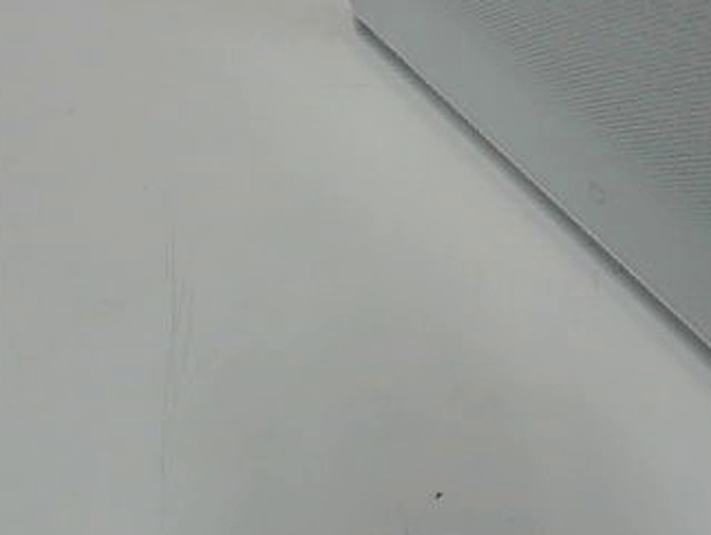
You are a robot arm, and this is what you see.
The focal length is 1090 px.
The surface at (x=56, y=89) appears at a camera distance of 52 cm.
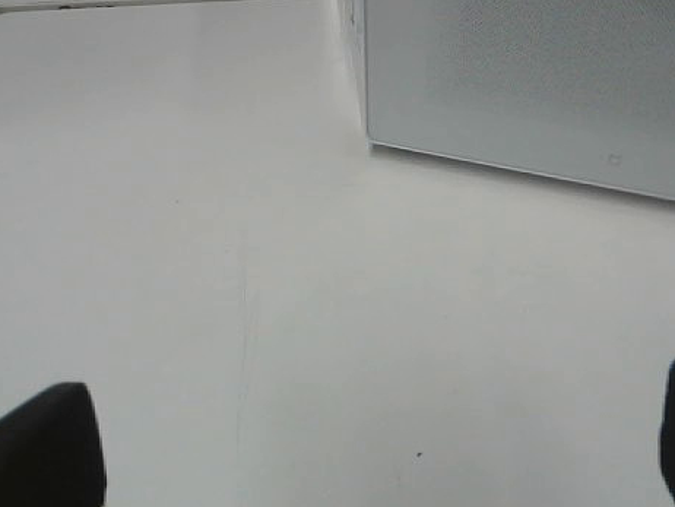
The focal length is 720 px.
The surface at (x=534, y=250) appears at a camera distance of 47 cm.
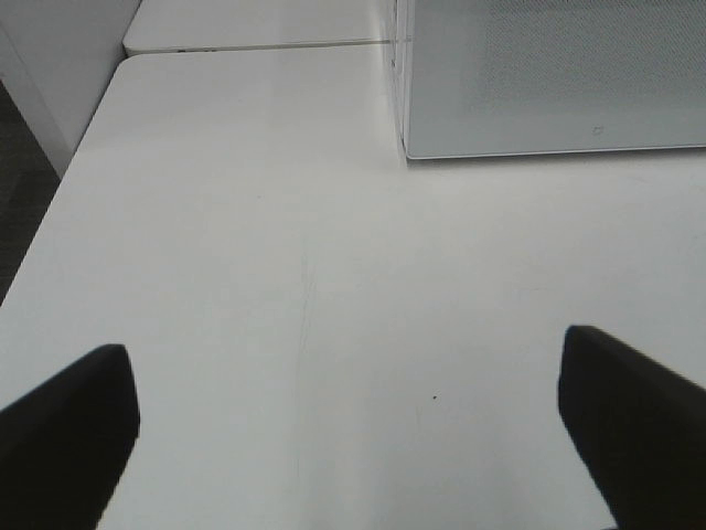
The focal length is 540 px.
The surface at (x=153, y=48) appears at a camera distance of 73 cm.
